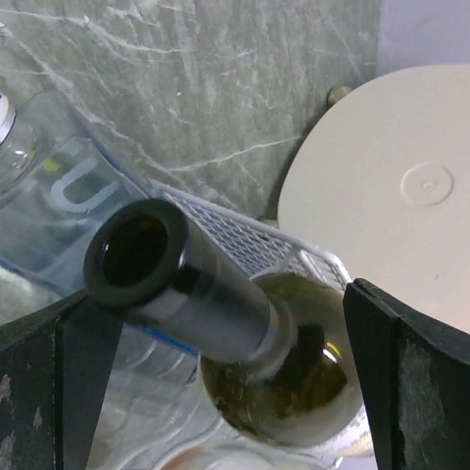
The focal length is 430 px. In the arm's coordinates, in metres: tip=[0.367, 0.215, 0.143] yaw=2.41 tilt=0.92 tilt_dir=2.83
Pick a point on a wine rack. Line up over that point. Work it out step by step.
Wine rack: pixel (245, 235)
Going straight down, the gripper lands at: (234, 286)
Error right in the picture ≈ 0.053 m
Error up in the picture ≈ -0.019 m, ignoring height (the point only appears above the landing spot because of the viewpoint)
Picture right, in the arm's axes = (cos(yaw), sin(yaw)) = (cos(2.41), sin(2.41)) = (-0.744, 0.668)
Picture up, in the arm's axes = (-sin(yaw), cos(yaw)) = (-0.668, -0.744)
Move = error right × picture right + error up × picture up = 0.053 × (-0.744, 0.668) + (-0.019) × (-0.668, -0.744) = (-0.027, 0.050) m
New position = tip + move = (0.367, 0.215) + (-0.027, 0.050) = (0.340, 0.265) m
Length of the move = √((-0.027)² + 0.050²) = 0.057 m
Lined up before the move (within 0.02 m)? 0.057 ≥ 0.02, so no
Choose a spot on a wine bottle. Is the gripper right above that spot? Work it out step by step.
Wine bottle: pixel (192, 286)
Going straight down, the gripper lands at: (234, 286)
Error right in the picture ≈ -0.036 m
Error up in the picture ≈ 0.033 m
Picture right, in the arm's axes = (cos(yaw), sin(yaw)) = (cos(2.41), sin(2.41)) = (-0.744, 0.668)
Picture up, in the arm's axes = (-sin(yaw), cos(yaw)) = (-0.668, -0.744)
Move = error right × picture right + error up × picture up = -0.036 × (-0.744, 0.668) + 0.033 × (-0.668, -0.744) = (0.005, -0.049) m
New position = tip + move = (0.367, 0.215) + (0.005, -0.049) = (0.372, 0.166) m
Length of the move = √(0.005² + (-0.049)²) = 0.049 m
Lined up (within 0.02 m)? 0.049 ≥ 0.02, so no
